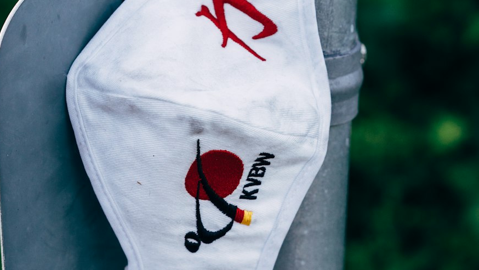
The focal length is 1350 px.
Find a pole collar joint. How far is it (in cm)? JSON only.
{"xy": [345, 82], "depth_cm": 69.1}
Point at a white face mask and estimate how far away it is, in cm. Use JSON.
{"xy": [207, 118], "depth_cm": 64.5}
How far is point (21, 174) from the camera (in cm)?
65.5
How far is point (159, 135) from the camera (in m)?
0.655
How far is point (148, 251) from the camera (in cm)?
68.2
